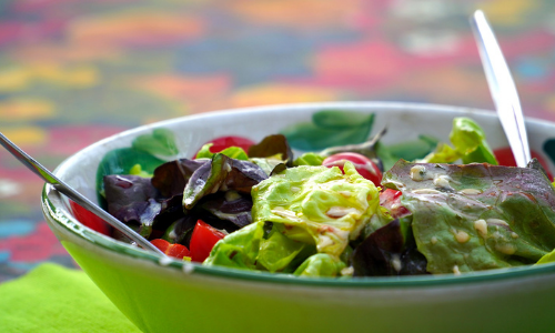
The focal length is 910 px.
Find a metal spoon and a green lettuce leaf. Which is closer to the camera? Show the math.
Metal spoon: at (502, 89), depth ≈ 59.6 cm
Green lettuce leaf: at (318, 205), depth ≈ 42.9 cm
Compare the depths: 42.9 < 59.6
Answer: green lettuce leaf
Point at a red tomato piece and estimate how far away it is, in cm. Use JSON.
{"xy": [357, 164], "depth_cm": 54.5}
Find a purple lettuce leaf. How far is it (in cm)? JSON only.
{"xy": [221, 179], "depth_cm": 47.8}
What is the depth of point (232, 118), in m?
0.626
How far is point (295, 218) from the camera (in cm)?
43.2
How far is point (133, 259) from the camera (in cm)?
38.4
